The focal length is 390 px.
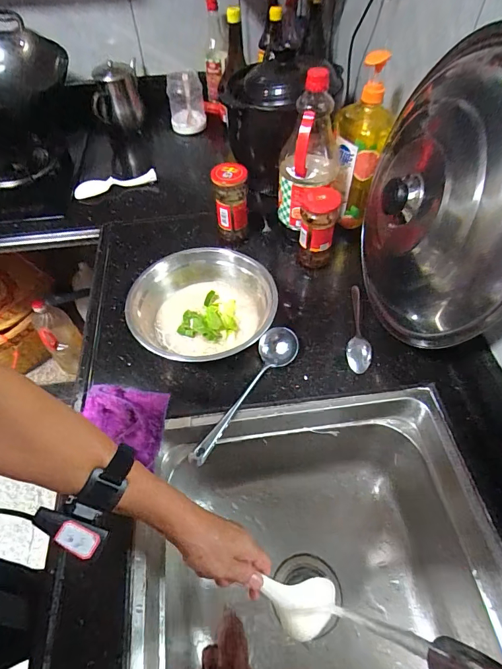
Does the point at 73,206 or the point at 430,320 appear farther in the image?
the point at 73,206

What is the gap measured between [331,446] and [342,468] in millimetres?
68

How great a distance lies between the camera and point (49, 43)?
36.45 inches

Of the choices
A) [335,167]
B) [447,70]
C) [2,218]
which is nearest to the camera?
[447,70]

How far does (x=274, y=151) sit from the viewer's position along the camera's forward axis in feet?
2.672

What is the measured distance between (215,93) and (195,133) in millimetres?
208

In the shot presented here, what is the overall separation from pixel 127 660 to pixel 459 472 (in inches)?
17.89

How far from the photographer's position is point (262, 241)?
0.791 metres

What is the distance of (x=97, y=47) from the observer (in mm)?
1003

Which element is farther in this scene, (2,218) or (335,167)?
(2,218)

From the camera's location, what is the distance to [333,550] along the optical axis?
656 millimetres

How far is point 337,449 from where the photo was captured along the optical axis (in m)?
0.641

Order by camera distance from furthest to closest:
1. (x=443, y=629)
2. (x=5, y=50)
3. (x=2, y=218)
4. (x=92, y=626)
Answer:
1. (x=5, y=50)
2. (x=2, y=218)
3. (x=443, y=629)
4. (x=92, y=626)

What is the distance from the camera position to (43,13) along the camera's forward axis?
982 mm

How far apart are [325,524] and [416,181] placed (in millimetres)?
561

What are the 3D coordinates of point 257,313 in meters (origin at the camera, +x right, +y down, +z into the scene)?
(0.010, -0.035, 0.644)

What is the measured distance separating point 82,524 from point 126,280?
48.4 centimetres

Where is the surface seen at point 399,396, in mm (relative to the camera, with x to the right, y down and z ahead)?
(221, 93, 575)

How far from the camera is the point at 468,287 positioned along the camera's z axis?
0.474 metres

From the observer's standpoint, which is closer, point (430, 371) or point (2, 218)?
point (430, 371)

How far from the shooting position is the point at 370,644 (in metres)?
0.573

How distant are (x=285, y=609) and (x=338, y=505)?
271mm

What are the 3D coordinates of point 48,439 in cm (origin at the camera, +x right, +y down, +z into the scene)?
(-17.5, 9.1, 33.3)
